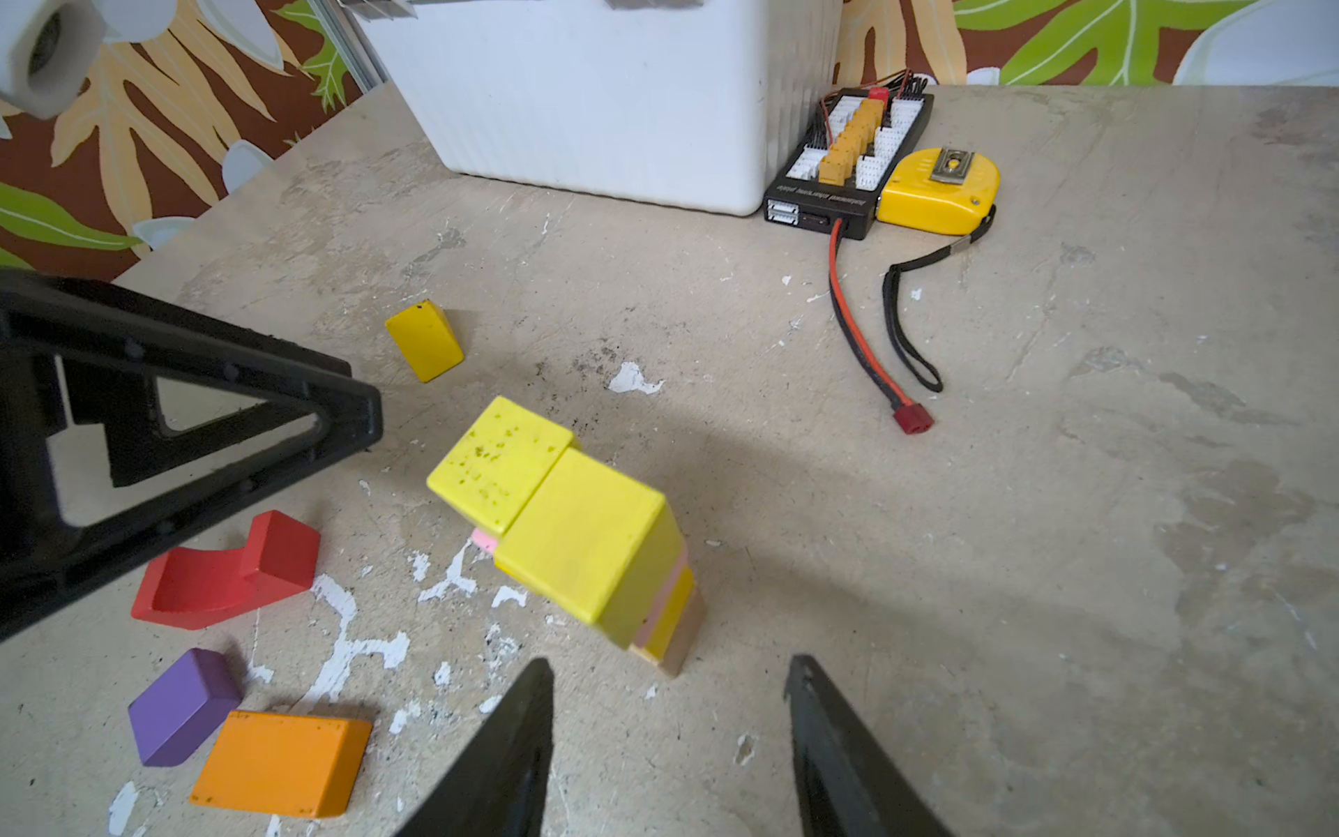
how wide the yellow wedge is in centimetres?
3.4 cm
